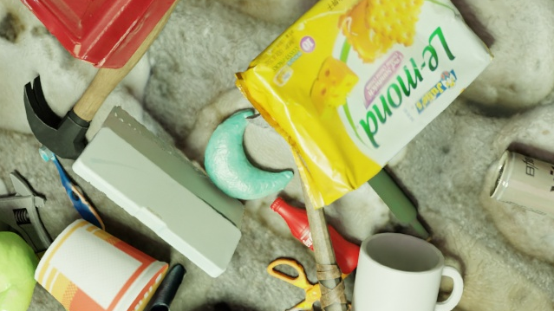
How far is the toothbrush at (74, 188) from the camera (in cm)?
100.0
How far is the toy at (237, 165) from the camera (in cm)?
91.8
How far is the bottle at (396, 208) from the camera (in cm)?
88.7
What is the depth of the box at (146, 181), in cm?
87.6
